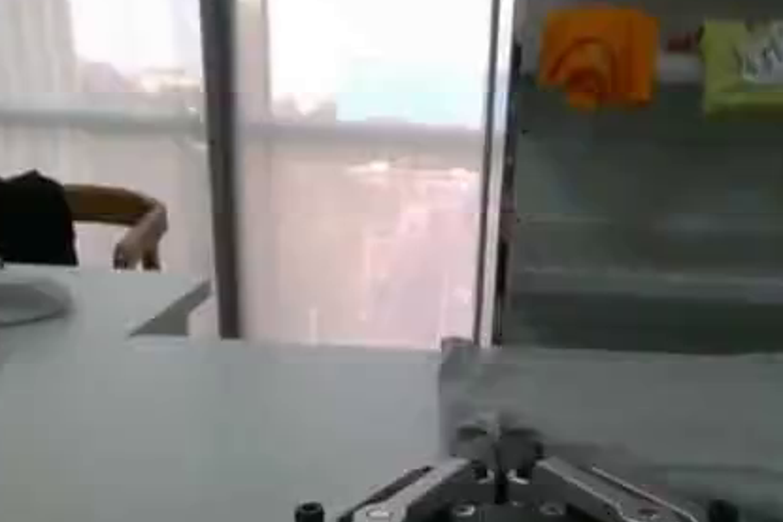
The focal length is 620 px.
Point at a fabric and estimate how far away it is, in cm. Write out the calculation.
Pixel: (600, 38)
Edges: (542, 57), (655, 57)
Size in the image = 655 - 542 = 113 px
Physical size ≈ 17.7 cm
Distance = focal length × physical size / size in the image = 620 × 17.7 / 113 = 97.1 cm
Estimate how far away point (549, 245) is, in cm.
123.4
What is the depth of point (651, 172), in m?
1.387
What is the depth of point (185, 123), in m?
1.628
